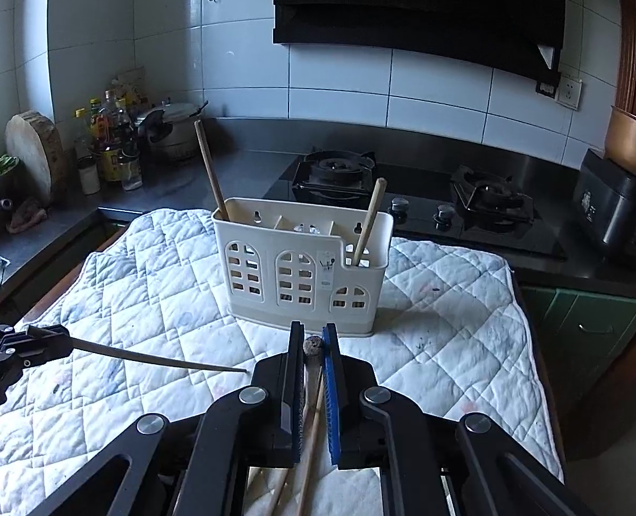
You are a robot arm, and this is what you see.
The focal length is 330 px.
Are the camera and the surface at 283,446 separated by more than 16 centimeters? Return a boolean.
false
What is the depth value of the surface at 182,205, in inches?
Somewhere near 29.0 inches.
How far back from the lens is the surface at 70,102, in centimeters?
75.1 centimeters, roughly.
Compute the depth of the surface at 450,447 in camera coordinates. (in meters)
The depth is 0.066 meters.
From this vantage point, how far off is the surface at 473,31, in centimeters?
It's roughly 69.9 centimeters from the lens.
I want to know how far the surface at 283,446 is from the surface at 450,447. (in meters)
~0.041 meters
